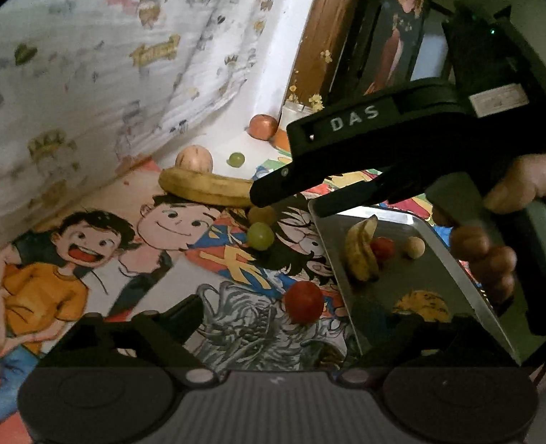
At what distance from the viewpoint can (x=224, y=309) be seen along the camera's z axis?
0.579 feet

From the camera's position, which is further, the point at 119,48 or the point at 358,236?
the point at 358,236

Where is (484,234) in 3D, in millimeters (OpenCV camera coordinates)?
(94, 4, 92)

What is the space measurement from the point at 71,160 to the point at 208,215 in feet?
0.505

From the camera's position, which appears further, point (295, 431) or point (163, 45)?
point (163, 45)

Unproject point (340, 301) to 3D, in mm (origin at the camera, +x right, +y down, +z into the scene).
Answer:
(58, 68, 217)

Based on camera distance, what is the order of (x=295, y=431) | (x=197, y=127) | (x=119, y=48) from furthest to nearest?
(x=197, y=127) > (x=119, y=48) > (x=295, y=431)

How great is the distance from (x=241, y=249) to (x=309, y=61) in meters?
0.514

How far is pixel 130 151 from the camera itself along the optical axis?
0.831 feet

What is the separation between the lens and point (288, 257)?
0.253 meters

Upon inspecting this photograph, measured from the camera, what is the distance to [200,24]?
0.798 ft

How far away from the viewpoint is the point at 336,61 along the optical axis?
0.664m

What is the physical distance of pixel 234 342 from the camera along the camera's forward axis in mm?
155

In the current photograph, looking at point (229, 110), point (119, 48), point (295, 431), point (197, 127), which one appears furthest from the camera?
point (229, 110)

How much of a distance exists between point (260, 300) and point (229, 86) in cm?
35.9

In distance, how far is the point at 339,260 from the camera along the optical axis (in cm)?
24.7

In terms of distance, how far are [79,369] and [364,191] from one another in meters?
0.165

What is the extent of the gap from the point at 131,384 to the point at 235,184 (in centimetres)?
25.6

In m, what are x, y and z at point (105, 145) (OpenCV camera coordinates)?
(-0.157, -0.073, 0.208)

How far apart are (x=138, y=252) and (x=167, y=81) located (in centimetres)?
18.7

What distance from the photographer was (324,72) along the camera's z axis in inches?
21.61

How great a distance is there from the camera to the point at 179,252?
0.712 feet

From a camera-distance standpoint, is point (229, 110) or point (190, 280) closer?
point (190, 280)
